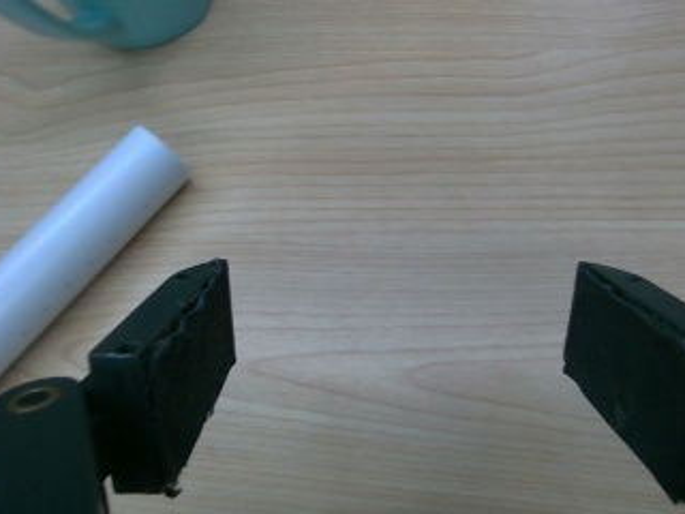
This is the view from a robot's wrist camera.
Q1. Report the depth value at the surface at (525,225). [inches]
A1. ~6in

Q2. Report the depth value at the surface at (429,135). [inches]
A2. ~7in

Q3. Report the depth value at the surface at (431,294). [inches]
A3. ~6in

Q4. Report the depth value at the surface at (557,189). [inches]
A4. ~6in

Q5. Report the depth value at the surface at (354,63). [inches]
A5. ~8in

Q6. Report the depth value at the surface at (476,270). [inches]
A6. ~6in

